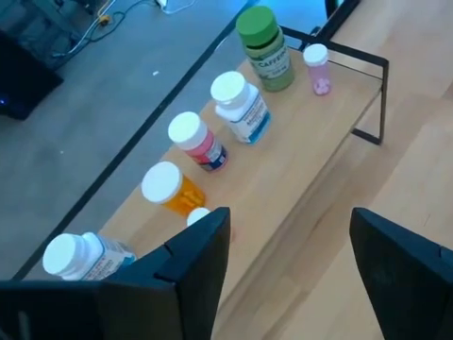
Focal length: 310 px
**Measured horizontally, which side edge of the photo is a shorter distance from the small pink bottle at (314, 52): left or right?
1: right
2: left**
1: right

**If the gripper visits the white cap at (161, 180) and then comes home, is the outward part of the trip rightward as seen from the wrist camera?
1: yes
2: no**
2: no

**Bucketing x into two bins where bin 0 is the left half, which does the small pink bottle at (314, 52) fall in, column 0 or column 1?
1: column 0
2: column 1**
2: column 1

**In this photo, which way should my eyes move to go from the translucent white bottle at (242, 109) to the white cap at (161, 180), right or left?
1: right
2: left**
2: left

